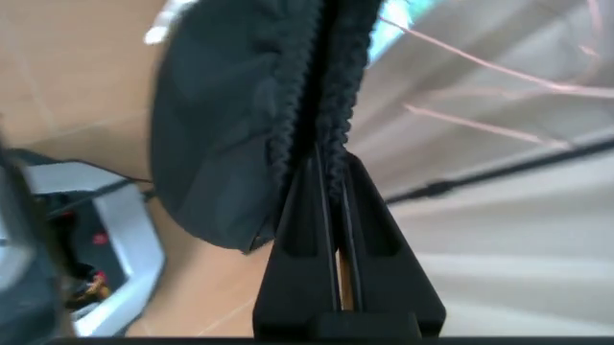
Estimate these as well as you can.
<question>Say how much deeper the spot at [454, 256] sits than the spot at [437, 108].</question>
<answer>Approx. 15.8 cm</answer>
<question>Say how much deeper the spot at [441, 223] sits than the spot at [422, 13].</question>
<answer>Approx. 29.5 cm</answer>
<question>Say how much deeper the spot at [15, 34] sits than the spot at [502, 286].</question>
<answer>Approx. 19.5 cm</answer>
